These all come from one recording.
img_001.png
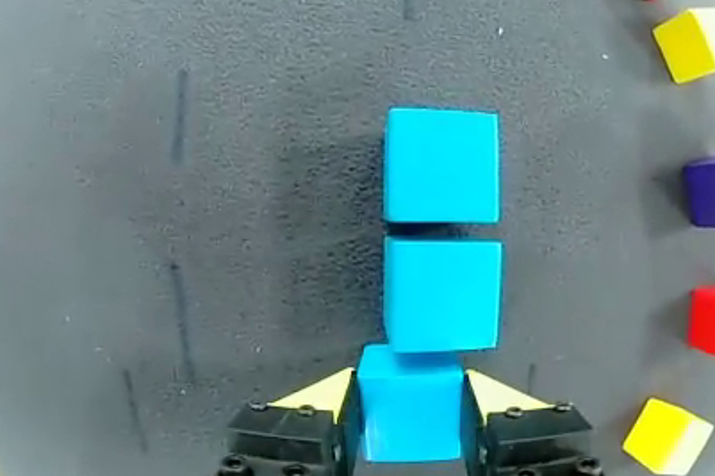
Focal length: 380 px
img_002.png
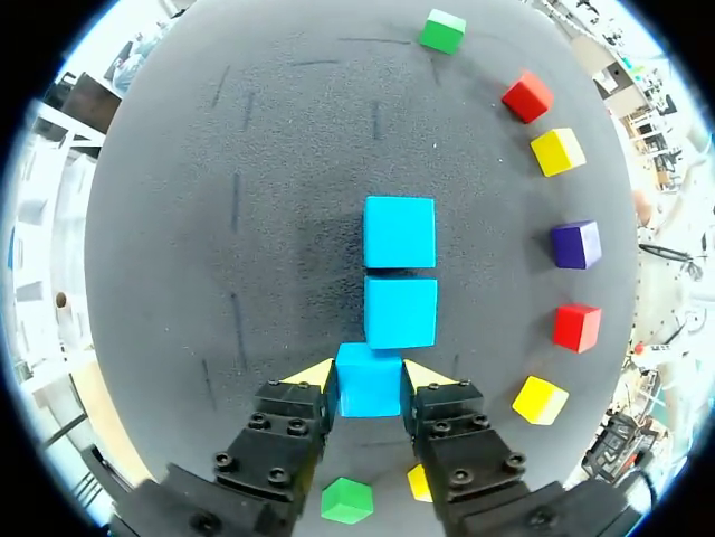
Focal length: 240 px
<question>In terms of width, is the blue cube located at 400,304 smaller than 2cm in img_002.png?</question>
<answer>No.</answer>
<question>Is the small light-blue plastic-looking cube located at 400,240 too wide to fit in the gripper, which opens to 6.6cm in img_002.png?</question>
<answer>No.</answer>
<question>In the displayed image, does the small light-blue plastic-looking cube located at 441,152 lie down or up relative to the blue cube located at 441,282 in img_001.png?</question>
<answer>Up.</answer>
